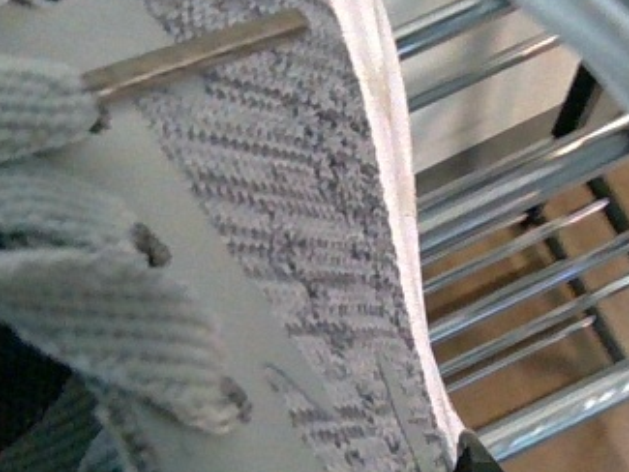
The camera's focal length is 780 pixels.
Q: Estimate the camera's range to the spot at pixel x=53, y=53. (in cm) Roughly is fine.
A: 7 cm
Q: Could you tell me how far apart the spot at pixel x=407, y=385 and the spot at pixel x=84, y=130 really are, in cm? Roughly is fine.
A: 4 cm
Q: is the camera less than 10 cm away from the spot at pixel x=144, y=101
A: yes
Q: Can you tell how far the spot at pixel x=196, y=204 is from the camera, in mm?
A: 71 mm
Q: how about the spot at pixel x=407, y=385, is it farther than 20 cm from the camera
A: no
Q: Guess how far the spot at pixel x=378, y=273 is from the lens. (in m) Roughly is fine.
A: 0.09 m
